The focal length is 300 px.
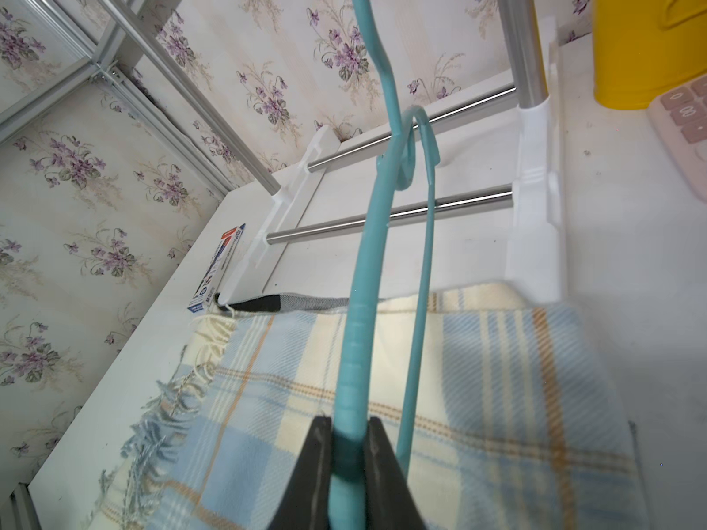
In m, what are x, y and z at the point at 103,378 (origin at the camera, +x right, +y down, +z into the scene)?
(-0.510, 0.216, 0.582)

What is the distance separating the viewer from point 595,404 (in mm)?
138

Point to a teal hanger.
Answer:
(356, 343)

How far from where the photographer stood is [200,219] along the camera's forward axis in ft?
2.73

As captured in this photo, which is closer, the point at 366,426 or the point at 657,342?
the point at 366,426

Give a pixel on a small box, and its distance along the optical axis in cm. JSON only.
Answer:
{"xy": [215, 268], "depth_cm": 55.0}

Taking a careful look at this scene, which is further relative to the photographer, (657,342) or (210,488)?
(210,488)

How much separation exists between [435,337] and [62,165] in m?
0.82

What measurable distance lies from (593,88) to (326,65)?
0.41 meters

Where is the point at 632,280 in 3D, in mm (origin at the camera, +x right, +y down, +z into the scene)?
(179, 9, 199)

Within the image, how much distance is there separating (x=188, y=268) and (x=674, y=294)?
2.469 feet

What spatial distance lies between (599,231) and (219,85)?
28.56 inches

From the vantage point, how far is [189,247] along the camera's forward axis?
80.0 centimetres

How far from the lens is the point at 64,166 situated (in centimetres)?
60.7

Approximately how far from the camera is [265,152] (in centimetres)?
74.3

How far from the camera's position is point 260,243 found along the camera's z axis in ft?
1.45

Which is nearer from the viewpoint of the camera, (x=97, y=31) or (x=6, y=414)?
(x=6, y=414)

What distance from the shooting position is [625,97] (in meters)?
0.28

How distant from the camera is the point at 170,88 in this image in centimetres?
68.4
